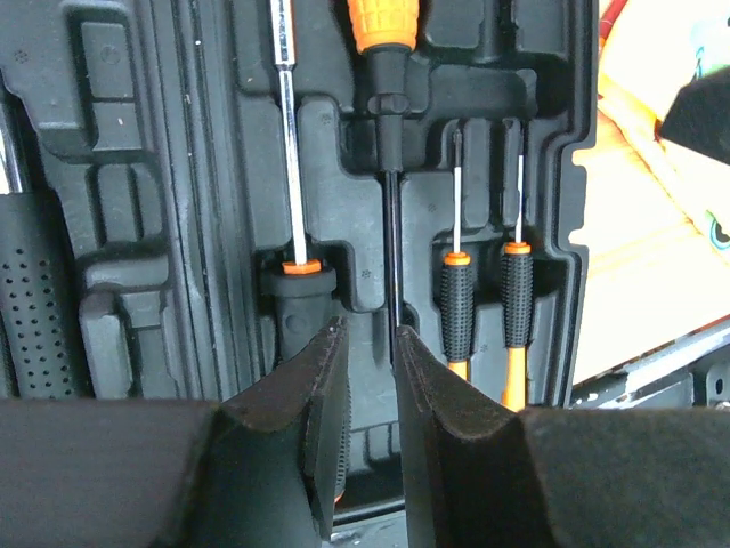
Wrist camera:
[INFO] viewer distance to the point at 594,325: 24.3 cm
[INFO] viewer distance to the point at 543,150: 18.0 cm
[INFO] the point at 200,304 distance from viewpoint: 14.6 cm
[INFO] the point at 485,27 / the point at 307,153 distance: 8.5 cm
